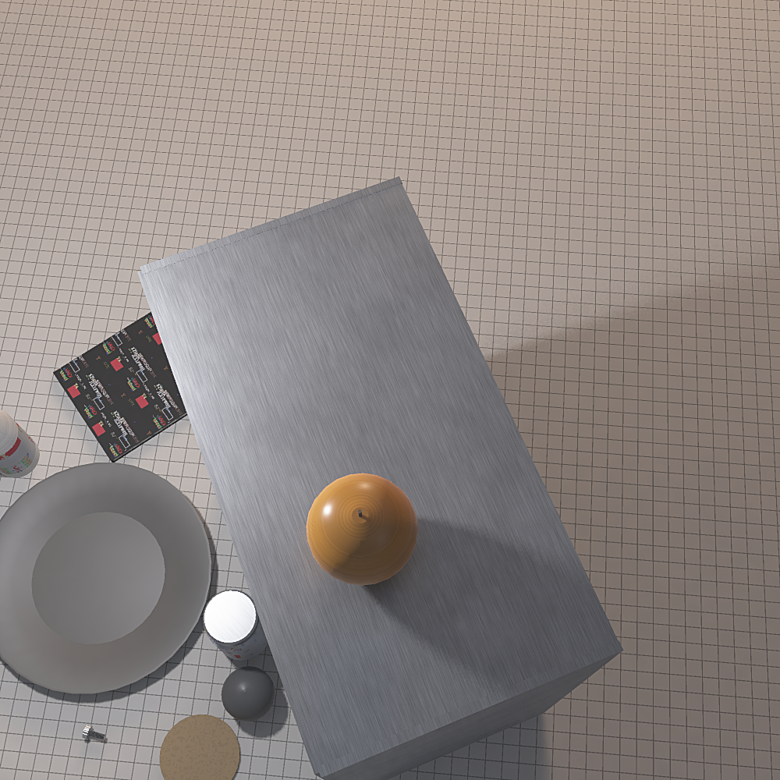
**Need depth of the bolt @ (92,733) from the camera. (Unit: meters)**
Somewhere near 1.159 m.

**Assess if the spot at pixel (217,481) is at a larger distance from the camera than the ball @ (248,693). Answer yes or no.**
no

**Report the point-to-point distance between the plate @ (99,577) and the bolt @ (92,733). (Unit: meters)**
Estimated: 0.170 m.

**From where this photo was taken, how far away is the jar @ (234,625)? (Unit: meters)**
Looks like 1.108 m.

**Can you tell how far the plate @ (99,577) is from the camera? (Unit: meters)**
1.227 m, roughly.

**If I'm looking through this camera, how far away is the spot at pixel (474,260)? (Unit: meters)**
Roughly 1.377 m.

